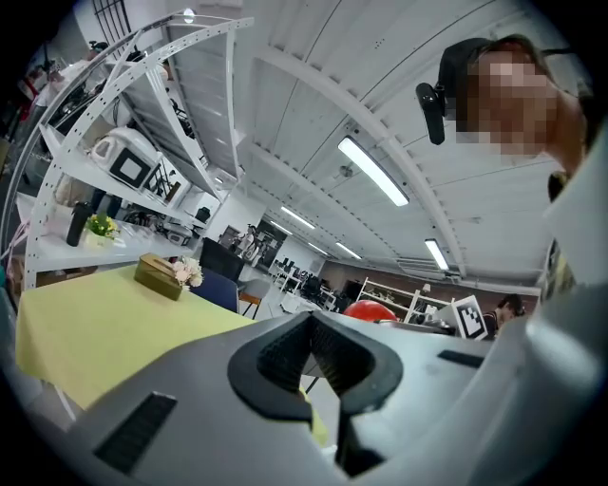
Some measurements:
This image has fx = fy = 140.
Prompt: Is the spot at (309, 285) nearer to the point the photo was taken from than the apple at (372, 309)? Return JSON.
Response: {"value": false}

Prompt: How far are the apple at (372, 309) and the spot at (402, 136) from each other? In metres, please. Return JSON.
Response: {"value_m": 1.98}

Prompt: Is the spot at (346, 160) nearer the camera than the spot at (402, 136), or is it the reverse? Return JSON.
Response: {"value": "spot at (402, 136)"}

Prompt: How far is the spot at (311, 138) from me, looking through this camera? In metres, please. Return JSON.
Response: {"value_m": 1.98}

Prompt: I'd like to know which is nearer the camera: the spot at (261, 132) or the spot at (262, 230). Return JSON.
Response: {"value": "spot at (261, 132)"}

